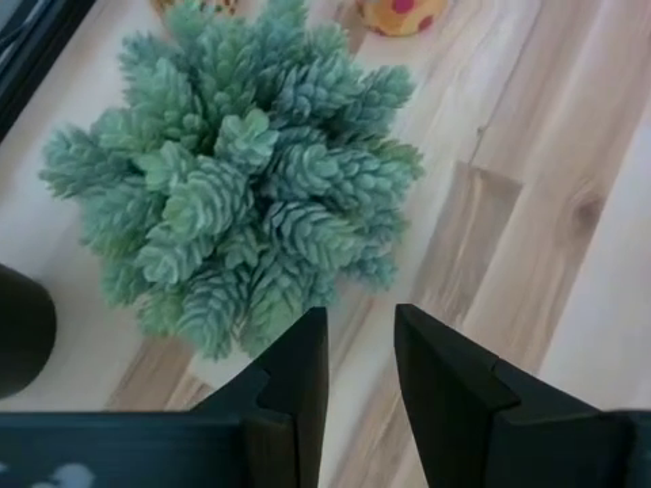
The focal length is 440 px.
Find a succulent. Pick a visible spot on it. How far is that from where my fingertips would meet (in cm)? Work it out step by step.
Where the fingertips would meet: at (359, 325), depth ≈ 11.0 cm
Succulent: at (248, 178), depth ≈ 15.2 cm
Ahead = object depth − fingertip depth = 15.2 − 11.0 = 4.2 cm
Right of the fingertips ≈ -3.4 cm
Down from the fingertips ≈ -4.3 cm
Straight-line distance = √(ahead² + right² + down²) = √(4.2² + (-3.4)² + (-4.3)²) = 6.9 cm
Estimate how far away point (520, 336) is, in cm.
23.3
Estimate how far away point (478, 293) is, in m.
0.24
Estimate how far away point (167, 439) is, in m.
0.04
